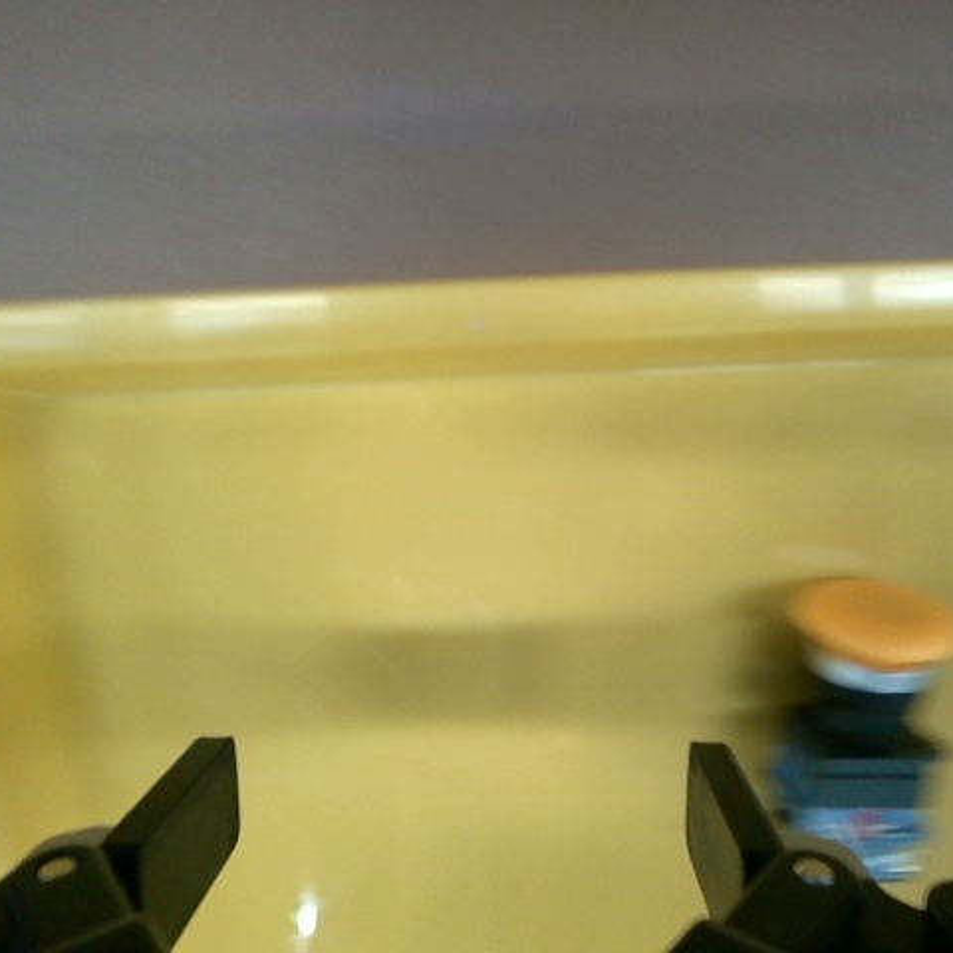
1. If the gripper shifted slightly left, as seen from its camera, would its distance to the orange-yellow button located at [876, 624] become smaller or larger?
larger
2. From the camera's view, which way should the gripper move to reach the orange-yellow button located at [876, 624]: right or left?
right
